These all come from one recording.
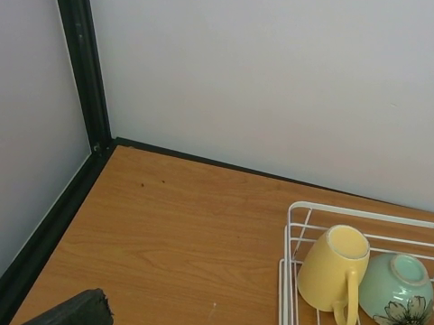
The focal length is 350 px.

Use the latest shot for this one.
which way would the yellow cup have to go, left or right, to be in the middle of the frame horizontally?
left
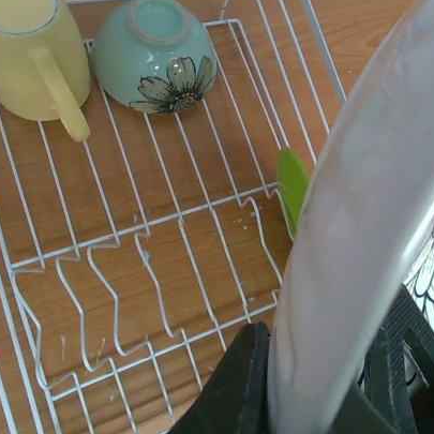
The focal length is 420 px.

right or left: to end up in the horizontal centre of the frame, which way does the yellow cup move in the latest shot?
right
